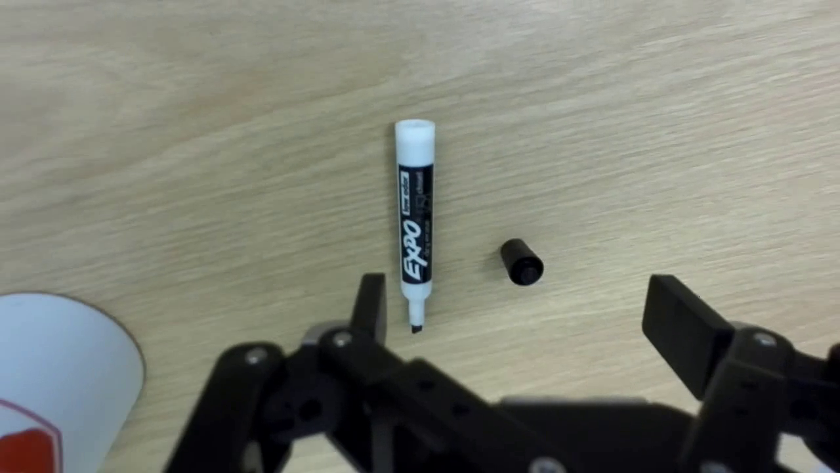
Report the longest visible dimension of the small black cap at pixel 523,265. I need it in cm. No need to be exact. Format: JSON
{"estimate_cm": 3}

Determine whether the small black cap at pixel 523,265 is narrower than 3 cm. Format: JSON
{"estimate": true}

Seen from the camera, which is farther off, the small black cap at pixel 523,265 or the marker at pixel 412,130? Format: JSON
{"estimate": "small black cap"}

